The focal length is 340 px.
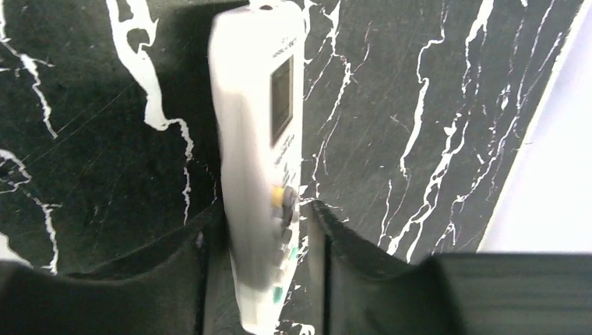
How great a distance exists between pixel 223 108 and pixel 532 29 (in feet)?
0.732

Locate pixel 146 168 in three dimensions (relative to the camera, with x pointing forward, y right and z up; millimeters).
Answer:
(123, -56, 0)

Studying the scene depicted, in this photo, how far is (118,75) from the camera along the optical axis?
0.104 metres

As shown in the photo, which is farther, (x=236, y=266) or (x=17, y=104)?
(x=236, y=266)

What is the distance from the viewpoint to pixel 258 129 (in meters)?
0.104

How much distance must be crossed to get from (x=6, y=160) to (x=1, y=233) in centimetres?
2.7

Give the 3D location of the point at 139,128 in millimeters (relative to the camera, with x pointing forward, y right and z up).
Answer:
(115, -54, 14)

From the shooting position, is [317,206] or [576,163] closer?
[317,206]

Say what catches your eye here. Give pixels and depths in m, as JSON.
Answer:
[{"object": "white remote control", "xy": [260, 172], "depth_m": 0.111}]

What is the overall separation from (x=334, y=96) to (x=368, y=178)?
63mm

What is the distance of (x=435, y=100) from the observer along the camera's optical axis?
200mm

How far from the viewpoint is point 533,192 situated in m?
0.364

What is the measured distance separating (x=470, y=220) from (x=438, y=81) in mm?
176

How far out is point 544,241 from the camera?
368 millimetres

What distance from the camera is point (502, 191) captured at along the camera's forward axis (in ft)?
1.076

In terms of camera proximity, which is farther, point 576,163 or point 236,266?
point 576,163

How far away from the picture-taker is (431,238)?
11.34 inches

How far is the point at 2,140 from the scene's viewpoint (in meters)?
0.095
